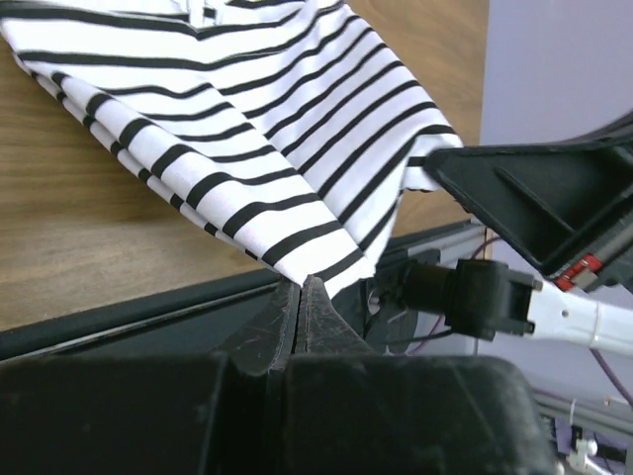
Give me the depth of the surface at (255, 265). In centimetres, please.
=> 31.3cm.
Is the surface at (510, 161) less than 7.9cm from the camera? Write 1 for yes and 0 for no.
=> 0
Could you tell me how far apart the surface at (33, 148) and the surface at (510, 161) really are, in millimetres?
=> 239mm.
